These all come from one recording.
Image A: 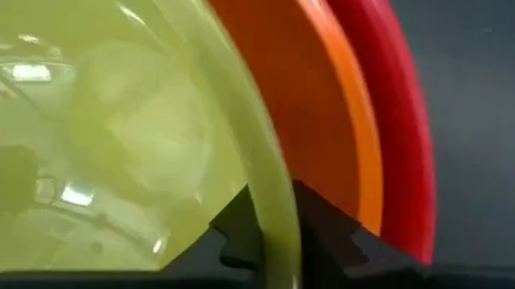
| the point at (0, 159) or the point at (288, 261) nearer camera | point at (288, 261) |
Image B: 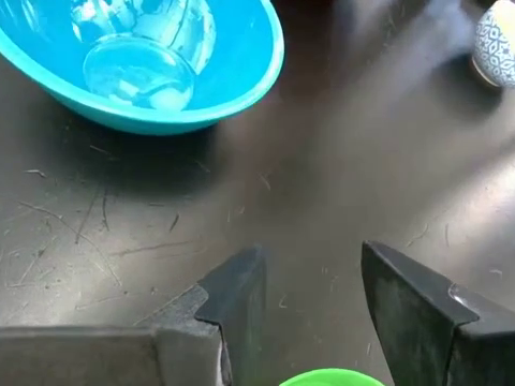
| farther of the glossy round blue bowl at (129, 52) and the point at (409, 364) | glossy round blue bowl at (129, 52) |
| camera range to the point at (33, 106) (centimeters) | 21.1 |
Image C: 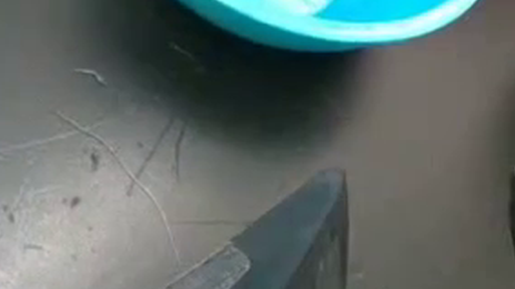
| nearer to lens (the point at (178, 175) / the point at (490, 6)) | point at (178, 175) |
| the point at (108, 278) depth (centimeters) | 19.7 |
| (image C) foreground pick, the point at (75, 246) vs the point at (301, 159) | point at (75, 246) |
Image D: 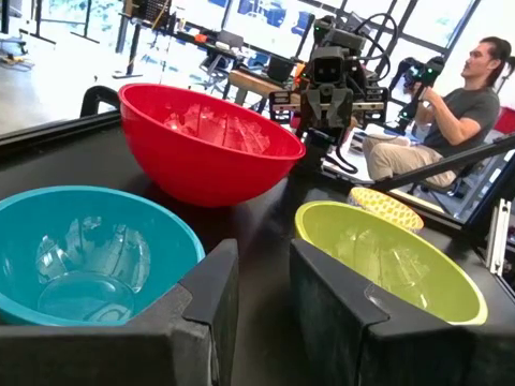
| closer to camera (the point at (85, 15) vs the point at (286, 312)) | point at (286, 312) |
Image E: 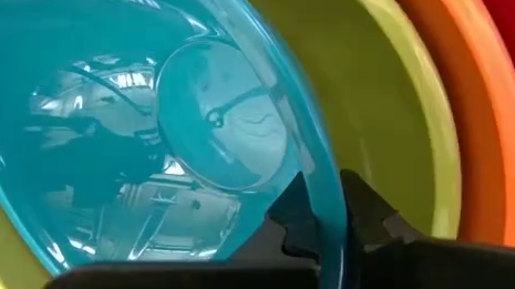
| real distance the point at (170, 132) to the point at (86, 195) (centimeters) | 4.3 |
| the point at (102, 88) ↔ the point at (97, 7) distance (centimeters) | 3.1 |
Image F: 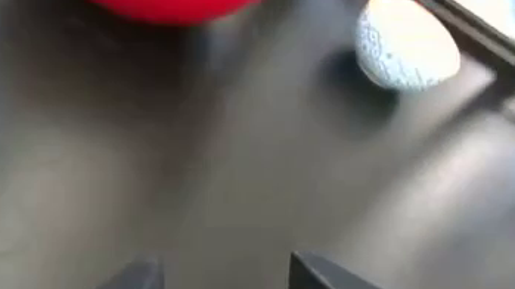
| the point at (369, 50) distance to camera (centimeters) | 53.8 |
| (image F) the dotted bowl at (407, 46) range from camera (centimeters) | 52.9 |
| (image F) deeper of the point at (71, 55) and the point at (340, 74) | point at (340, 74) |
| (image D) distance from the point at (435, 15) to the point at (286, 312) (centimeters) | 453.2 |
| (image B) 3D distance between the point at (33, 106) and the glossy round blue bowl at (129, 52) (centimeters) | 7.1 |
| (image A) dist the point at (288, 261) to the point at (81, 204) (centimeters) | 9.8 |
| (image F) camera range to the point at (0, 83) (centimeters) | 32.3 |
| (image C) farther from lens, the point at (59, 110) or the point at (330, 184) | point at (59, 110) |
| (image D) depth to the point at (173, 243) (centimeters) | 28.3 |
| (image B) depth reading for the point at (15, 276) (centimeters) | 17.2 |
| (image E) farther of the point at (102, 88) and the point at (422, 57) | point at (102, 88) |
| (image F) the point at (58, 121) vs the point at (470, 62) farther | point at (470, 62) |
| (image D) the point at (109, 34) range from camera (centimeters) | 414.8 |
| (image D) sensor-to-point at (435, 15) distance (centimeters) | 392.0 |
